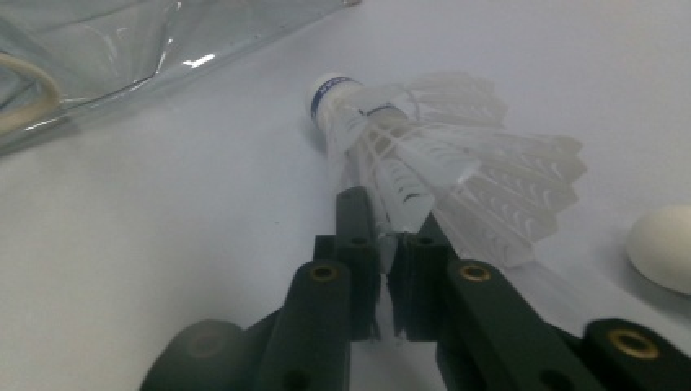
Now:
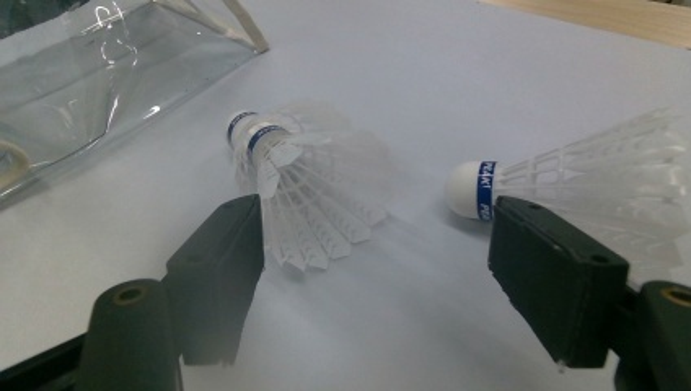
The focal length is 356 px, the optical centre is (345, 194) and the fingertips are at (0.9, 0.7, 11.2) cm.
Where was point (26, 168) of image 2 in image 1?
[56, 103]
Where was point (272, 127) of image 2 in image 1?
[384, 105]
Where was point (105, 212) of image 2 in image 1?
[142, 176]
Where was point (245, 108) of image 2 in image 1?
[335, 70]
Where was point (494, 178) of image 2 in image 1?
out of view
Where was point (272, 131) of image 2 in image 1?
[383, 110]
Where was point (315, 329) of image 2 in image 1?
out of view
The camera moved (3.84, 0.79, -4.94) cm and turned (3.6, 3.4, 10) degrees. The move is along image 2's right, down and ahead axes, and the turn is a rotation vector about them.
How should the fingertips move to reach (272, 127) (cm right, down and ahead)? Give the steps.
Same point in image 1: (384, 105)
Lens distortion: small
With the camera's turn undone = (384, 105) rotated by (-3.6, -3.4, -10) degrees = (349, 125)
Parallax in x = 349 - 272 = 77 px
Pixels from centre = 349 - 345 = 4 px
Depth = (focal length * move right - pixels from centre * move ahead) / parallax = (356 * 3.84 - 4 * (-4.94)) / 77 = (1367.04 - (-19.76)) / 77 = 1386.8 / 77 = 18.0 cm
Right of the camera = (x - centre x) * depth / focal length = (272 - 345) * 18.0 / 356 = -3.7 cm
Down from the camera = (y - centre y) * depth / focal length = (127 - 194) * 18.0 / 356 = -3.4 cm
From the fingertips = (right, down, depth) - fingertips = (-3.7, -3.4, 18.0) - (0.9, 0.7, 11.2) = (-4.6, -4.1, 6.8) cm
Between the fingers? no
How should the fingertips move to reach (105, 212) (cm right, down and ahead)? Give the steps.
Same point in image 1: (142, 176)
Lens distortion: small
With the camera's turn undone = (142, 176) rotated by (-3.6, -3.4, -10) degrees = (115, 237)
Parallax in y = 237 - 212 = 25 px
Pixels from centre = 237 - 194 = 43 px
Depth = (focal length * move down - pixels from centre * move ahead) / parallax = (356 * 0.79 - 43 * (-4.94)) / 25 = (281.24 - (-212.42)) / 25 = 493.66 / 25 = 19.7 cm
Right of the camera = (x - centre x) * depth / focal length = (105 - 345) * 19.7 / 356 = -13.3 cm
Down from the camera = (y - centre y) * depth / focal length = (212 - 194) * 19.7 / 356 = 1.0 cm
From the fingertips = (right, down, depth) - fingertips = (-13.3, 1.0, 19.7) - (0.9, 0.7, 11.2) = (-14.2, 0.3, 8.5) cm
Between the fingers? no
